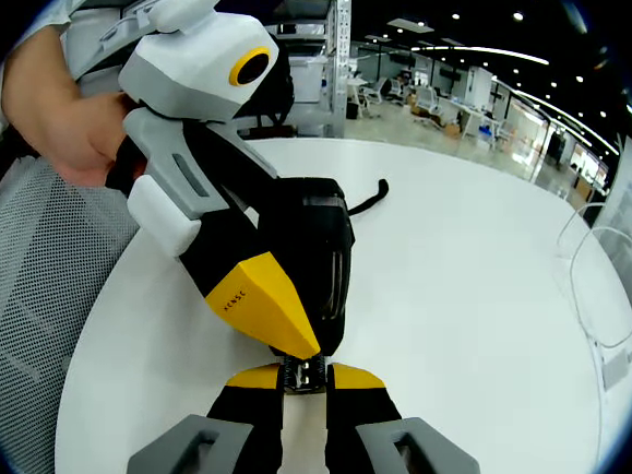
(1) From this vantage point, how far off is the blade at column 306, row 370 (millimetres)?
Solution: In camera coordinates, the blade at column 306, row 370 has a depth of 113 mm.
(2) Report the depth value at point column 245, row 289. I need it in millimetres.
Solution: Point column 245, row 289 is at a depth of 76 mm.
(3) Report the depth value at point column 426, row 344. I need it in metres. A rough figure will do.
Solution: The camera is separated from point column 426, row 344 by 0.14 m.
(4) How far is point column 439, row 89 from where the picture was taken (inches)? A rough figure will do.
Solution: Measured from the camera, point column 439, row 89 is 160 in away.
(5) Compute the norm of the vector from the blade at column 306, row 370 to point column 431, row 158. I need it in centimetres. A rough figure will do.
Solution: The estimated distance from point column 431, row 158 to the blade at column 306, row 370 is 46 cm.
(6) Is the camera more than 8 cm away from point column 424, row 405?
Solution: yes
